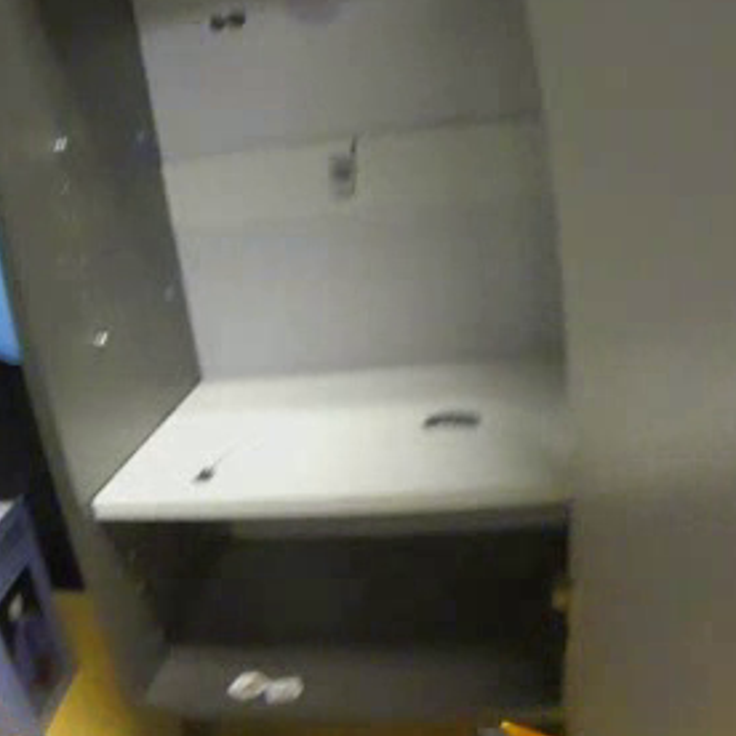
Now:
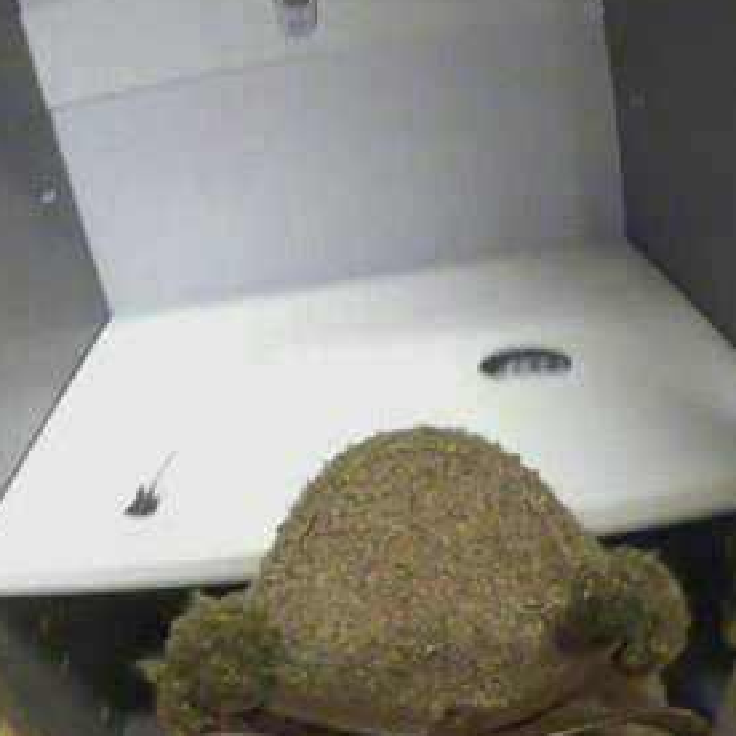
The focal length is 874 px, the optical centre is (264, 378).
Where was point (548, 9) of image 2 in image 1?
[514, 184]
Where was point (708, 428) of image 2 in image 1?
[544, 463]
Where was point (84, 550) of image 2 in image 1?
[167, 497]
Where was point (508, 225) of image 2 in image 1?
[465, 338]
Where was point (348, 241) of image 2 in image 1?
[359, 343]
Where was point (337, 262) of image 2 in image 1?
[359, 355]
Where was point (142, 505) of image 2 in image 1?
[203, 476]
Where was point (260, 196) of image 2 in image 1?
[309, 304]
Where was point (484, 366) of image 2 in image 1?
[426, 422]
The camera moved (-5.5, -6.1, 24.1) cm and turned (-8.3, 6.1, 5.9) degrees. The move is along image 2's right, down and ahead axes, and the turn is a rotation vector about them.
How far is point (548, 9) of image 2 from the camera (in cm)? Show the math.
Same point in image 1: (514, 184)
Lens distortion: too large to triangulate
Depth ≈ 46.2 cm
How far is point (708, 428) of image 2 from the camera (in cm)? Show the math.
Same point in image 1: (544, 463)
Lens distortion: too large to triangulate
Depth ≈ 32.9 cm
